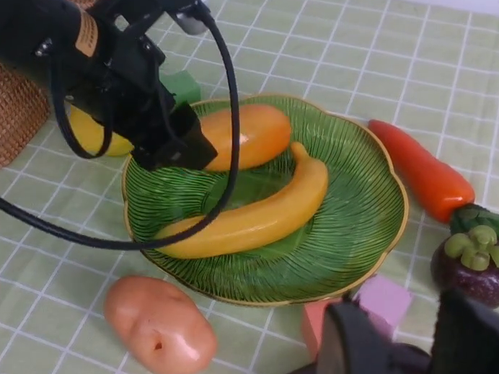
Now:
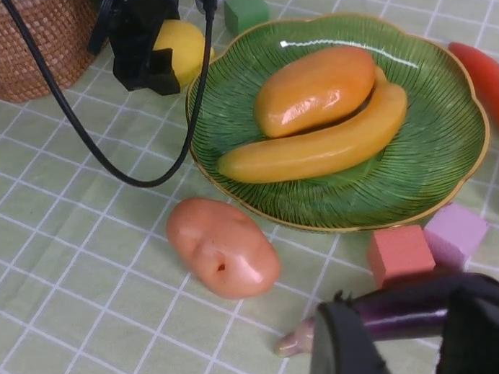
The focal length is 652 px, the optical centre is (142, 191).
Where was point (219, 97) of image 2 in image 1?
[155, 173]
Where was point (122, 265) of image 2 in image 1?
[60, 346]
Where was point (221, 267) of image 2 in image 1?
[158, 346]
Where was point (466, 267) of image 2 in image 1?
[394, 337]
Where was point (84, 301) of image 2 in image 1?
out of view
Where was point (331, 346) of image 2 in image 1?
on the gripper
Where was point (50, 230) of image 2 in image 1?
out of view
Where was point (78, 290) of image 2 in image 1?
out of view
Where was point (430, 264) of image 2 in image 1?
hidden
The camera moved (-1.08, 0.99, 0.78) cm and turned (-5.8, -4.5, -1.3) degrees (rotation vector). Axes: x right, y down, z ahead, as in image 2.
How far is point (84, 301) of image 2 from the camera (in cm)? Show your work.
Same point in image 1: out of view, so can't triangulate
Depth ≈ 53.5 cm
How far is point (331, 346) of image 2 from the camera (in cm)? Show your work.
Same point in image 1: it moves with the camera, so can't triangulate
Depth ≈ 9.5 cm
